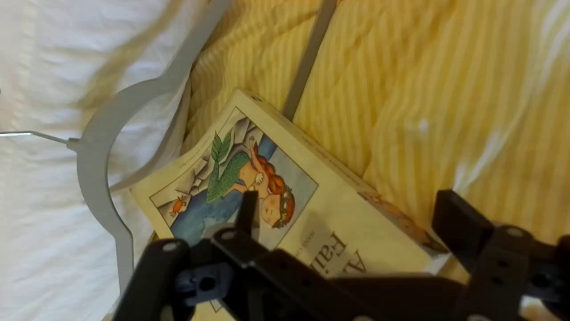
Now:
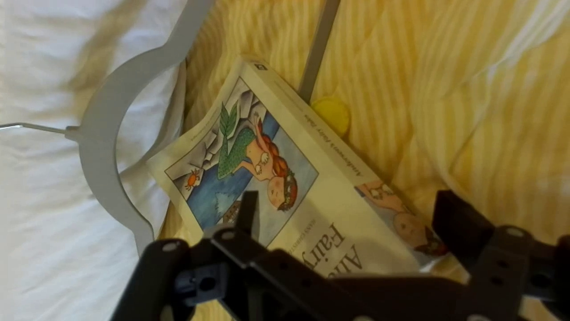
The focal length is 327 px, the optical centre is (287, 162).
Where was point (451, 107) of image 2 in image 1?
[394, 152]
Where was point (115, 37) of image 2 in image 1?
[122, 67]
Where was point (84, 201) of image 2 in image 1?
[77, 206]
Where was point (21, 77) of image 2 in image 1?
[39, 94]
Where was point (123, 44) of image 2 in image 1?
[128, 74]
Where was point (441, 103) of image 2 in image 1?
[387, 148]
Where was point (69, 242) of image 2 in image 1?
[60, 241]
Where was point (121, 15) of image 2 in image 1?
[129, 49]
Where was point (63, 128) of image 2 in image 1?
[66, 139]
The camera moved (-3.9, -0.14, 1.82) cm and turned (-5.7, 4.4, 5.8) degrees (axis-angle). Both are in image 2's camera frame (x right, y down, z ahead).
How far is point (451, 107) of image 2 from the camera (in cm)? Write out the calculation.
Match in image 1: (394, 152)
Lens distortion: small
Without the rotation = (394, 152) rotated by (5.7, -4.4, -5.8) degrees = (365, 110)
Parallax in x = 365 - 451 = -86 px
Pixels from centre = 365 - 287 = 78 px
Depth = (focal length · move right - pixels from centre · move ahead) / parallax = (327 · (-3.9) - 78 · 1.82) / (-86) = (-1275.3 - 141.96) / (-86) = -1417.26 / (-86) = 16.5 cm
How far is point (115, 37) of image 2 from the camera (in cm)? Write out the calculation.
Match in image 1: (122, 67)
Lens distortion: small
Without the rotation = (122, 67) rotated by (5.7, -4.4, -5.8) degrees = (72, 45)
Parallax in x = 72 - 115 = -43 px
Pixels from centre = 72 - 287 = -215 px
Depth = (focal length · move right - pixels from centre · move ahead) / parallax = (327 · (-3.9) - (-215) · 1.82) / (-43) = (-1275.3 - (-391.3)) / (-43) = -884 / (-43) = 20.6 cm
